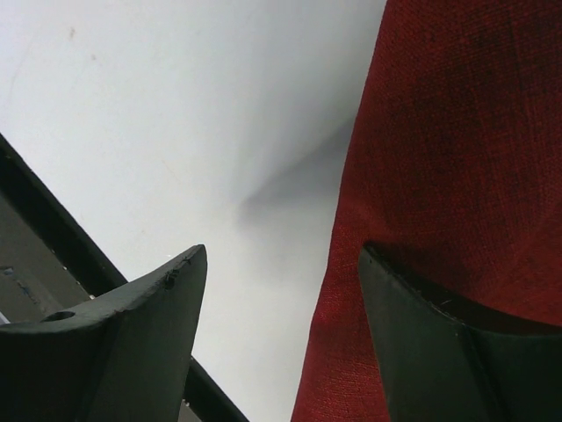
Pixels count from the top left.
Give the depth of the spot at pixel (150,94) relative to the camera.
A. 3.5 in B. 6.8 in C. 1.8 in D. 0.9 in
B.
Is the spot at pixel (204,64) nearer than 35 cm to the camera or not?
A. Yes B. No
A.
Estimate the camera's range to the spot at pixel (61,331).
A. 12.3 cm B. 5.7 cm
B.
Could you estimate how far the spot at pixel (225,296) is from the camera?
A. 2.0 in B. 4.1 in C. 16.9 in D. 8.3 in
D.
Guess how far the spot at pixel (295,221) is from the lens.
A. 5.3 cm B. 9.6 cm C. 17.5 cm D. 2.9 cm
C.
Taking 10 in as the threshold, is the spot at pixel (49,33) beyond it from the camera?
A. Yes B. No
B.
